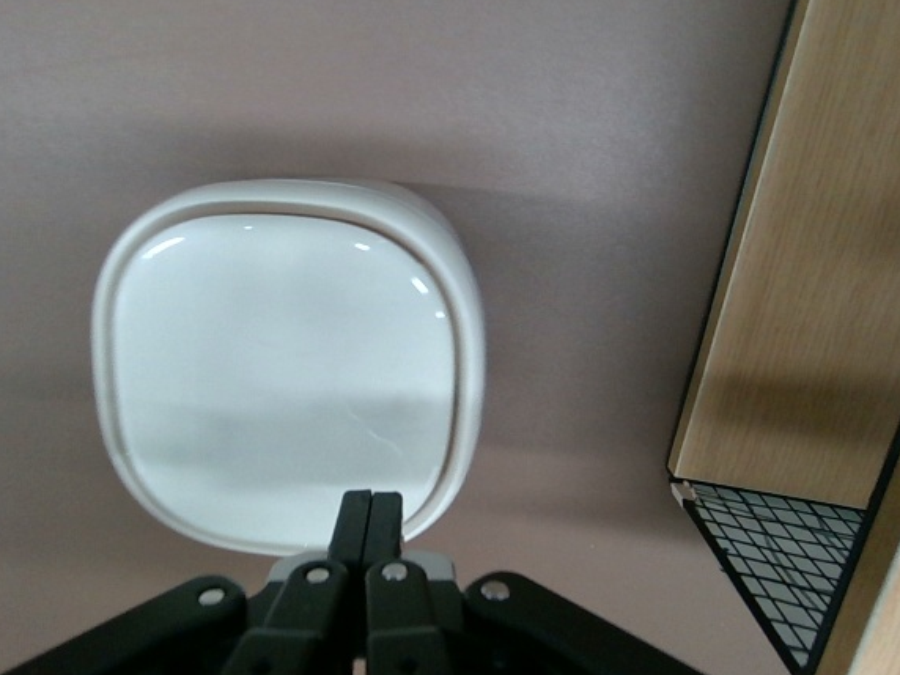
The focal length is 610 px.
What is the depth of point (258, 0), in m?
0.30
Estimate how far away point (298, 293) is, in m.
0.20
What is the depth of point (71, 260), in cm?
33.7
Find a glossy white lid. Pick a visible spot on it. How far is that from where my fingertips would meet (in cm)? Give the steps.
Where the fingertips would meet: pixel (378, 511), depth ≈ 15.5 cm
Glossy white lid: pixel (288, 329), depth ≈ 19.8 cm
Ahead = object depth − fingertip depth = 19.8 − 15.5 = 4.3 cm
Right of the fingertips ≈ -3.2 cm
Down from the fingertips ≈ -4.5 cm
Total distance = √(ahead² + right² + down²) = √(4.3² + (-3.2)² + (-4.5)²) = 7.0 cm
